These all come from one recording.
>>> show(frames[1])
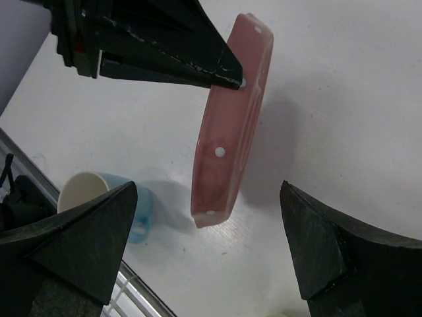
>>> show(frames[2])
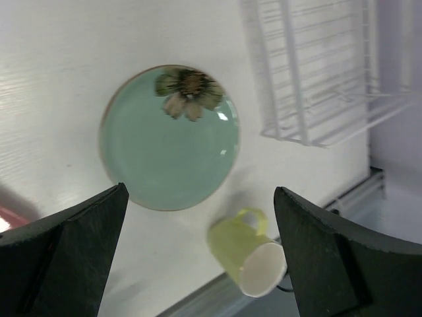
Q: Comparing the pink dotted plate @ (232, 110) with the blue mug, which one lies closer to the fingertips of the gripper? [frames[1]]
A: The pink dotted plate
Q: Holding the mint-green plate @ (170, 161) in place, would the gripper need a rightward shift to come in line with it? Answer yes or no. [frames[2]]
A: No
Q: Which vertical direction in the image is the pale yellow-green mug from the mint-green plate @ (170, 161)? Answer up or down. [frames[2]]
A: Down
